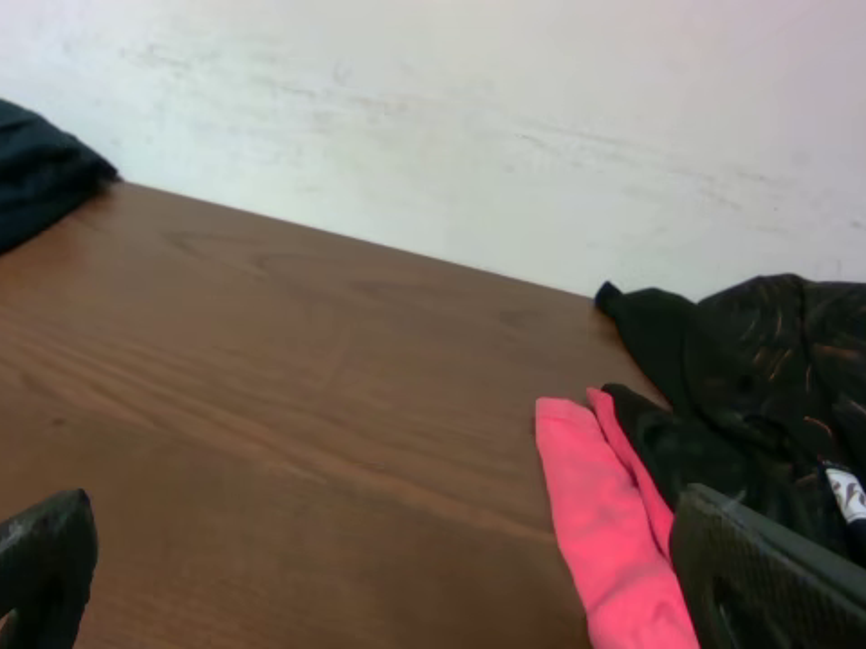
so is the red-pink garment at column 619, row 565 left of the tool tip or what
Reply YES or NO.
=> NO
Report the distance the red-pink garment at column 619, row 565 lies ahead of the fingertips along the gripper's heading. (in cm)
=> 15.1
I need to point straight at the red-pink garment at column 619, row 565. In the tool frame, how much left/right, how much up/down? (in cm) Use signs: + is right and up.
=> (12.4, -16.9)
